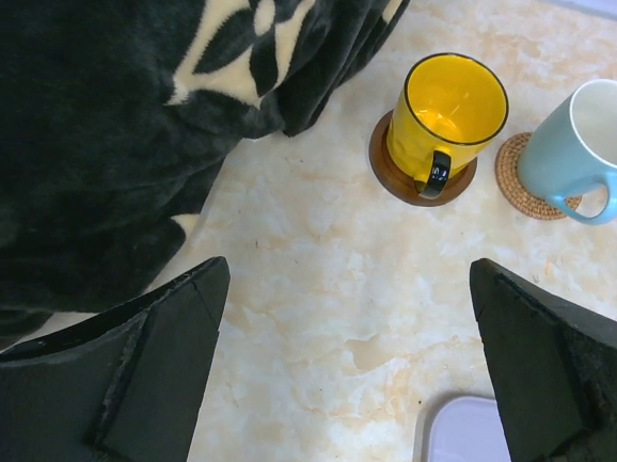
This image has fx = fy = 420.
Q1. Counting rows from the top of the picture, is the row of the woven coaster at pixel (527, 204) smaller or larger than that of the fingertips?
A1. Smaller

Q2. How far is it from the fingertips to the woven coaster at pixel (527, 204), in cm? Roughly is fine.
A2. ~32 cm

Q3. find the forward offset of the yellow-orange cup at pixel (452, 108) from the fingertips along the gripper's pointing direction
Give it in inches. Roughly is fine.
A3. ~10 in

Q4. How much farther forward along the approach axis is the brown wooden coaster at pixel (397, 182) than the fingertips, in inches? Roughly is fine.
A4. ~8 in

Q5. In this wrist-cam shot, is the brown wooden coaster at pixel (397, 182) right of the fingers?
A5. Yep

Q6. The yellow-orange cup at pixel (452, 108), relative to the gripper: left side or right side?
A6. Right

